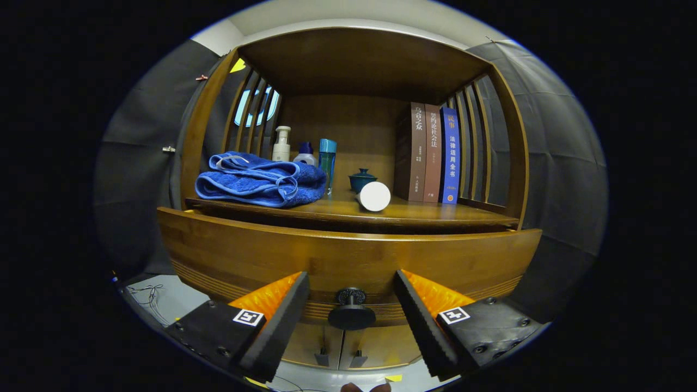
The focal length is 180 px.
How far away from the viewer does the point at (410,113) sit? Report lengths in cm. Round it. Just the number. 35
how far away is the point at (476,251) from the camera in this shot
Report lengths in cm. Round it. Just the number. 14
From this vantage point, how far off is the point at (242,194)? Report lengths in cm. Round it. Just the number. 18
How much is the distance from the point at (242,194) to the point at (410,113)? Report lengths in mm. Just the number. 381
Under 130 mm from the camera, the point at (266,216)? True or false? false
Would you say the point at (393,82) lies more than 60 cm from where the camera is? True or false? false
